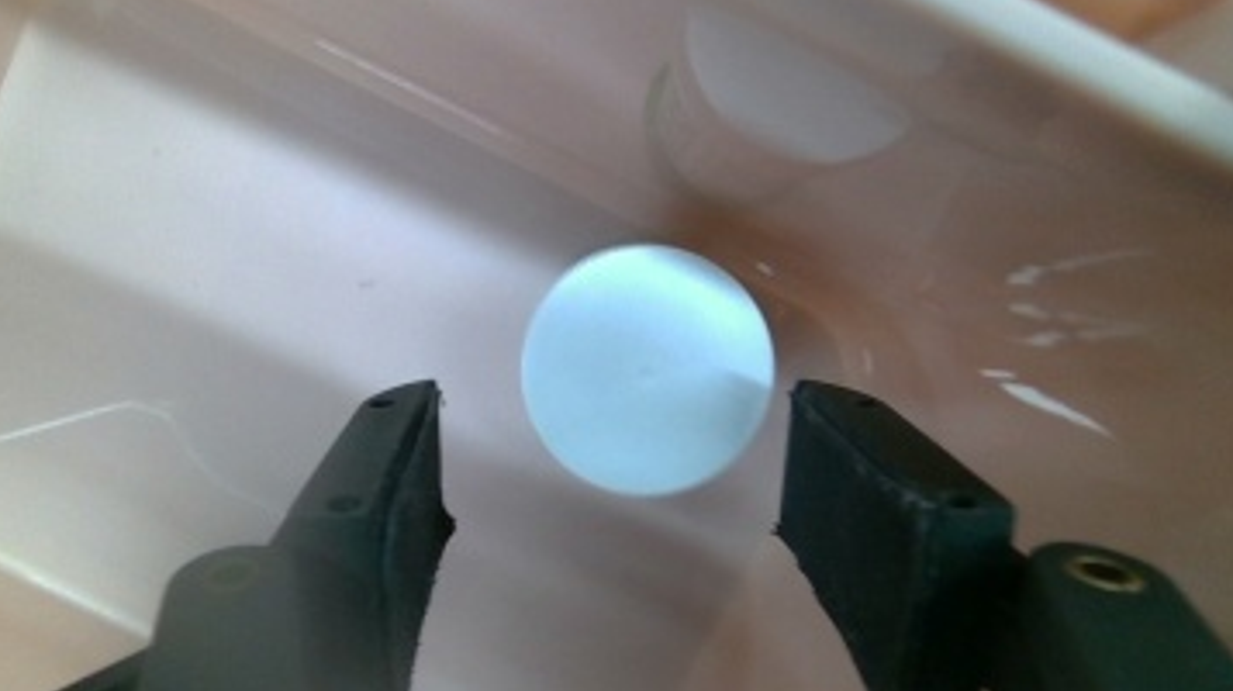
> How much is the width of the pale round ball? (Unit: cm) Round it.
That'd be about 4 centimetres.
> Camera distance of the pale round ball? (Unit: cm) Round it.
Somewhere near 12 centimetres.
